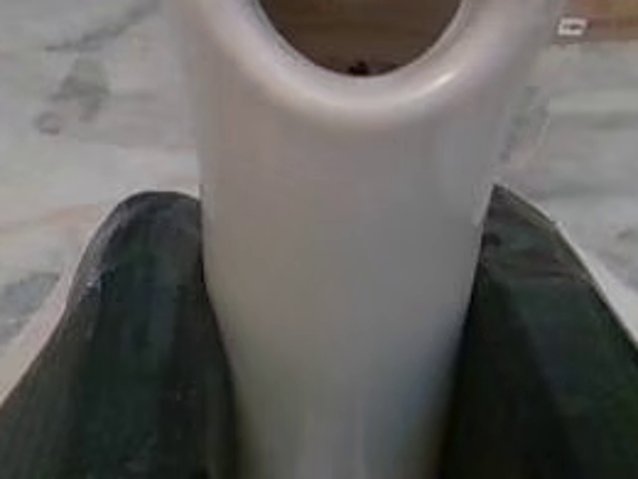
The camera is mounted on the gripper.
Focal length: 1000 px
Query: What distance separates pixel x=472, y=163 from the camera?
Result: 3 inches
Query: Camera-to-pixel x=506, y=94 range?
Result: 3 inches
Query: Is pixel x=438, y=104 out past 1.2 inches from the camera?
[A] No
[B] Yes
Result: B
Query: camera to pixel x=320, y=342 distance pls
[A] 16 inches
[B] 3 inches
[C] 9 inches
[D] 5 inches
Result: B
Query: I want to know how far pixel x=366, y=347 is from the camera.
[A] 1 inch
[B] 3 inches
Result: B
